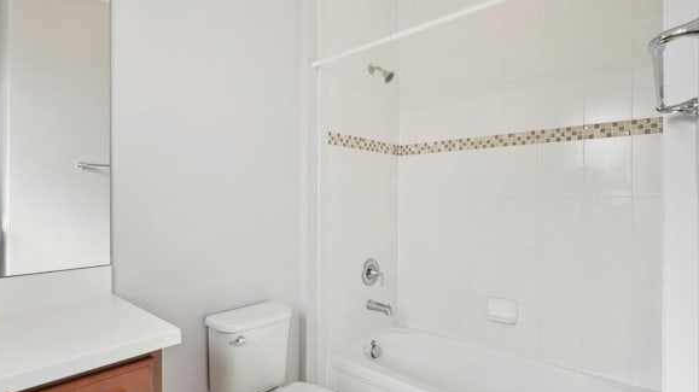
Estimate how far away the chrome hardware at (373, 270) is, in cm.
240.8
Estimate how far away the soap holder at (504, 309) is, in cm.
216.4
